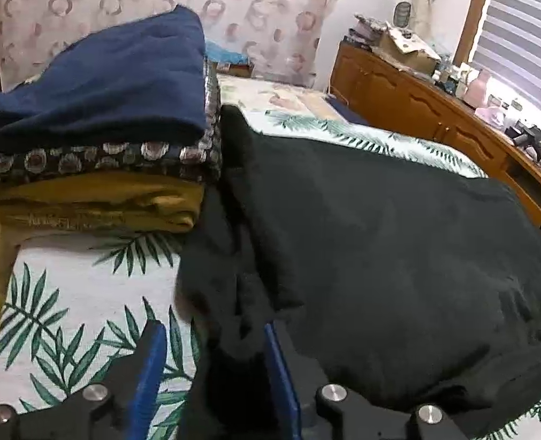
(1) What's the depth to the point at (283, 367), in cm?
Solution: about 8.8 cm
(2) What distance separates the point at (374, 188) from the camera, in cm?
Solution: about 32.7 cm
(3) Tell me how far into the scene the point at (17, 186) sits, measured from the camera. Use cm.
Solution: about 16.6 cm
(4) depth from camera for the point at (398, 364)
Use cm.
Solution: about 16.3 cm
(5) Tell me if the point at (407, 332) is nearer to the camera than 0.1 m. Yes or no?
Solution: no
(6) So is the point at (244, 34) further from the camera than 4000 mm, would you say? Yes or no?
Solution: no
